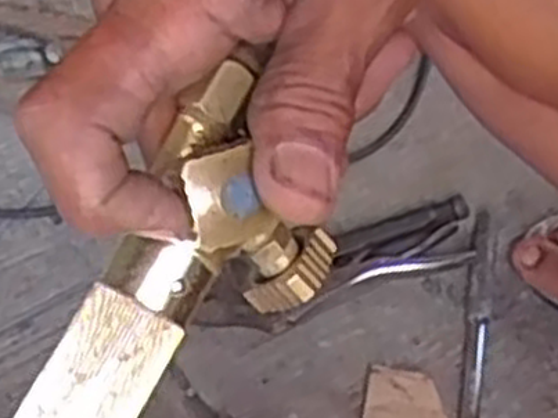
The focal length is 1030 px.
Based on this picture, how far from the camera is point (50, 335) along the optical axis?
0.693 m

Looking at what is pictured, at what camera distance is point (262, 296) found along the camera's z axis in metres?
0.289

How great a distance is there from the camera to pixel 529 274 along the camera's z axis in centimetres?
70.5

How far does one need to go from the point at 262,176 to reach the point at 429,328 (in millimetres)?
479

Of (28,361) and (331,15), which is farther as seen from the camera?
(28,361)

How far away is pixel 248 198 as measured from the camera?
0.243m

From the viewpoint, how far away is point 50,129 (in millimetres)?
227

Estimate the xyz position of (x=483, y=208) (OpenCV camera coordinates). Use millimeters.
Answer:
(152, 0, 766)

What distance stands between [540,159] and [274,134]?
0.950ft

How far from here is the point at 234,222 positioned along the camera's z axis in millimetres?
245

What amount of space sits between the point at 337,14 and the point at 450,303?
493 mm

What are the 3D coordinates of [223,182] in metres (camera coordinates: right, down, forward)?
(-0.013, -0.006, 0.242)

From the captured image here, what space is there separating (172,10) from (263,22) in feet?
0.082

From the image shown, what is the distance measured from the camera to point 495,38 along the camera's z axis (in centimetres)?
43.4

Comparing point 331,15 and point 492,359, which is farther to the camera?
point 492,359

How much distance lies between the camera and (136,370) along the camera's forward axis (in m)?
0.260

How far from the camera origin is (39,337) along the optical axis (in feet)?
2.260

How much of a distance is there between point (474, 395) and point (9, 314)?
1.038 ft

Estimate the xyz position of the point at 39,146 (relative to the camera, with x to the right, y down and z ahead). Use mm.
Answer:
(-53, -14, 229)

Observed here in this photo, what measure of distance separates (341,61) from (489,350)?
0.480 metres
